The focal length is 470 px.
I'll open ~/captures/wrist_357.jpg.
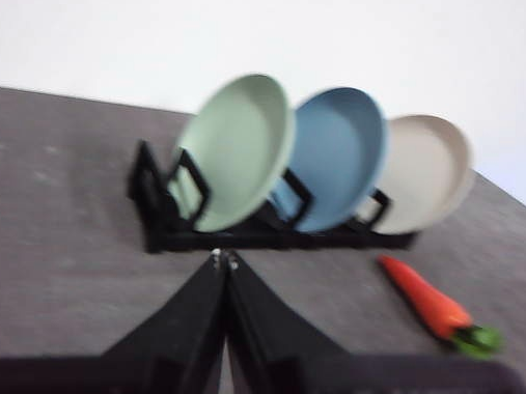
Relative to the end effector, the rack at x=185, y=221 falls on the left.
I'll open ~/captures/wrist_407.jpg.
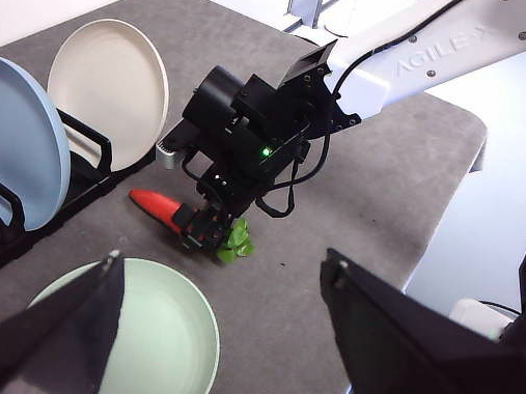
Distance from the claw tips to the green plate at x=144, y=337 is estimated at 39.1 cm.
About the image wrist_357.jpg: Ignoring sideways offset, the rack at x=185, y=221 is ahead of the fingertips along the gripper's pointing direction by 37.6 cm.
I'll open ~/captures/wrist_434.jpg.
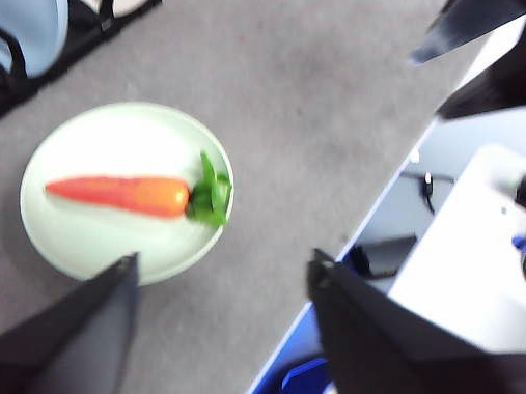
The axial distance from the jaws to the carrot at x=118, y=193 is 30.4 cm.
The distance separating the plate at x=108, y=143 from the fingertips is 39.3 cm.
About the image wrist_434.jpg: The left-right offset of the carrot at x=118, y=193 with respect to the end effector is 10.2 cm to the left.
